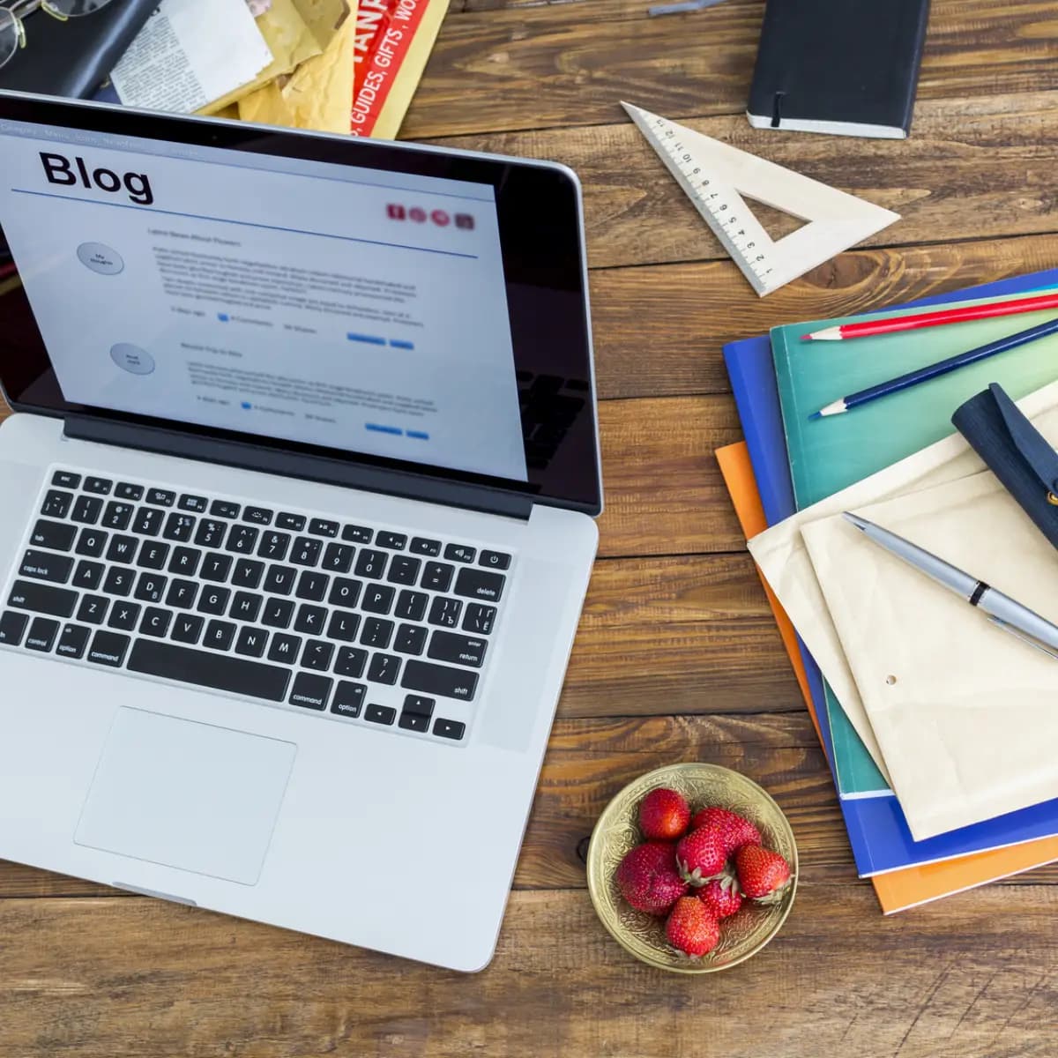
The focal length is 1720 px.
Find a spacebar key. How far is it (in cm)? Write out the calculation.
Position in the image: (210, 668)
Opposite edges: (131, 654), (286, 686)
Size in pixels = sqrt((286 - 131)^2 + (686 - 654)^2) = 158 px
Real size: about 9.1 cm
Distance from the camera = focal length * real size / size in pixels = 1720 * 9.1 / 158 = 99.1 cm
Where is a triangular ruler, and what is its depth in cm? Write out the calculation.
Position in the image: (769, 187)
Opposite edges: (621, 105), (845, 249)
Size in pixels = sqrt((845 - 621)^2 + (249 - 105)^2) = 266 px
Real size: about 17.1 cm
Distance from the camera = focal length * real size / size in pixels = 1720 * 17.1 / 266 = 110.6 cm
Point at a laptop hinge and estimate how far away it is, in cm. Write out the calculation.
Position in the image: (302, 465)
Opposite edges: (64, 421), (531, 507)
Size in pixels = sqrt((531 - 64)^2 + (507 - 421)^2) = 475 px
Real size: about 28.5 cm
Distance from the camera = focal length * real size / size in pixels = 1720 * 28.5 / 475 = 103.2 cm
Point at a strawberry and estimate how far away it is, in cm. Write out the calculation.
Position in the image: (728, 827)
Opposite edges: (696, 813), (760, 842)
Size in pixels = sqrt((760 - 696)^2 + (842 - 813)^2) = 70 px
Real size: about 3.8 cm
Distance from the camera = focal length * real size / size in pixels = 1720 * 3.8 / 70 = 93.4 cm
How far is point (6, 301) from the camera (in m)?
0.985
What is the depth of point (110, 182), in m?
0.911
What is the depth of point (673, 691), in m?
1.012
